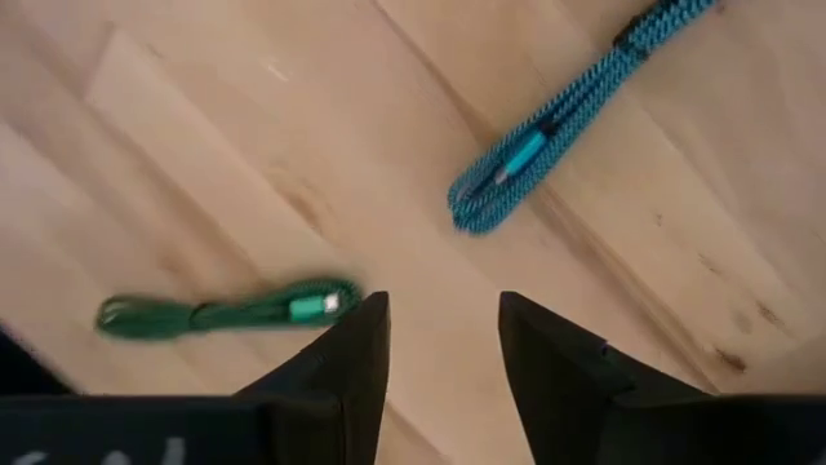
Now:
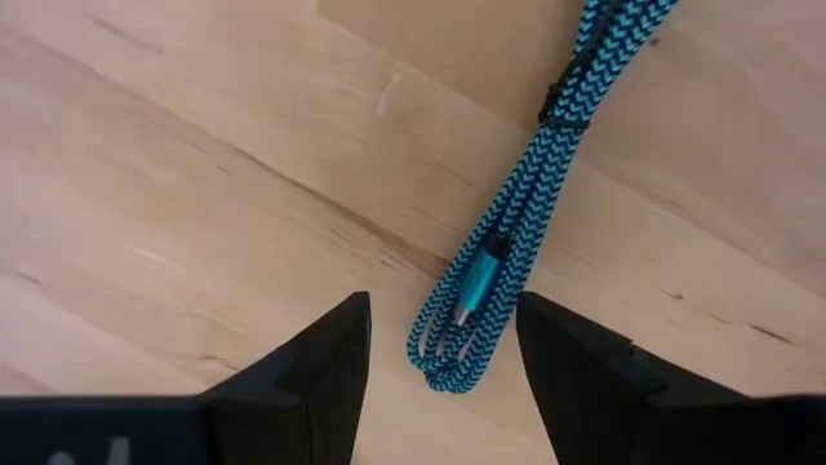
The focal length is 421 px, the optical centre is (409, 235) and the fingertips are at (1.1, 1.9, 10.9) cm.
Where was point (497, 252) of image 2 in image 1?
[547, 131]
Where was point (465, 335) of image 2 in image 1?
[497, 191]
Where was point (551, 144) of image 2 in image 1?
[616, 62]
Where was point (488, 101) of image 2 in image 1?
[580, 16]
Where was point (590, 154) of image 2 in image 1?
[639, 86]
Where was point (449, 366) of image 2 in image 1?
[478, 212]
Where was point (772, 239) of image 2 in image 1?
[742, 195]
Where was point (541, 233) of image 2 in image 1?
[578, 132]
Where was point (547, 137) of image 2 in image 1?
[615, 56]
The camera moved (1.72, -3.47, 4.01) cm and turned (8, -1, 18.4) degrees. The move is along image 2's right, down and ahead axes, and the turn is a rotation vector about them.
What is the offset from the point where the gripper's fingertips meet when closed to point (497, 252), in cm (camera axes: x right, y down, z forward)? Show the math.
Same point in image 1: (547, 131)
Lens distortion: small
Corrected for the turn = (547, 131) rotated by (-8, 1, -18.4) degrees = (521, 152)
Parallax in y = 152 - 252 = -100 px
Pixels from centre = 152 - 235 = -83 px
Depth = (focal length * move down - pixels from centre * move ahead) / parallax = (421 * (-3.47) - (-83) * 4.01) / (-100) = (-1460.87 - (-332.83)) / (-100) = -1128.04 / (-100) = 11.3 cm
Right of the camera = (x - centre x) * depth / focal length = (497 - 409) * 11.3 / 421 = 2.4 cm
Down from the camera = (y - centre y) * depth / focal length = (252 - 235) * 11.3 / 421 = 0.5 cm
Offset = (right, down, depth) - fingertips = (2.4, 0.5, 11.3) - (1.1, 1.9, 10.9) = (1.3, -1.4, 0.4) cm
Between the fingers? maybe
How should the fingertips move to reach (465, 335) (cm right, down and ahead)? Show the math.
Same point in image 1: (497, 191)
Lens distortion: small
Corrected for the turn = (497, 191) rotated by (-8, 1, -18.4) degrees = (495, 222)
Parallax in y = 222 - 335 = -113 px
Pixels from centre = 222 - 235 = -13 px
Depth = (focal length * move down - pixels from centre * move ahead) / parallax = (421 * (-3.47) - (-13) * 4.01) / (-113) = (-1460.87 - (-52.13)) / (-113) = -1408.74 / (-113) = 12.5 cm
Right of the camera = (x - centre x) * depth / focal length = (465 - 409) * 12.5 / 421 = 1.7 cm
Down from the camera = (y - centre y) * depth / focal length = (335 - 235) * 12.5 / 421 = 3.0 cm
Offset = (right, down, depth) - fingertips = (1.7, 3.0, 12.5) - (1.1, 1.9, 10.9) = (0.6, 1.1, 1.6) cm
Between the fingers? maybe
